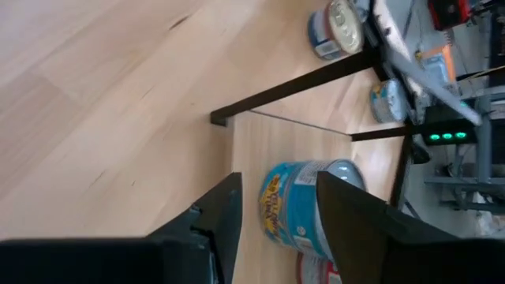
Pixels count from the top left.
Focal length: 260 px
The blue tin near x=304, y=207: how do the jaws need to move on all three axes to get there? Right by 31 mm, down by 62 mm, forward by 72 mm
